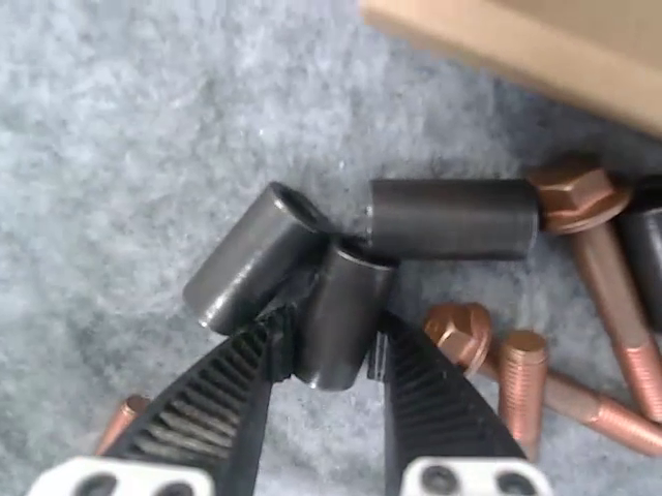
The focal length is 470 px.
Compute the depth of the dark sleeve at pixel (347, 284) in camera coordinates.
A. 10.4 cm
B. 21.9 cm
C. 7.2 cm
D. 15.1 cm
A.
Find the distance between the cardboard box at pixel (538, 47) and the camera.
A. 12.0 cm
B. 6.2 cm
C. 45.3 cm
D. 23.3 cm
B.
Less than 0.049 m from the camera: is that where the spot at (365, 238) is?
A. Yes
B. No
B.
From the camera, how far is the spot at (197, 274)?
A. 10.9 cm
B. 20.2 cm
A.
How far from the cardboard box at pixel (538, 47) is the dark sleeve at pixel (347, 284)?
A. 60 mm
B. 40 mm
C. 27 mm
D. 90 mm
A.
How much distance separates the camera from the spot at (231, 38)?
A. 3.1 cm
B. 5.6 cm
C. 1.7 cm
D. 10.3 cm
D.
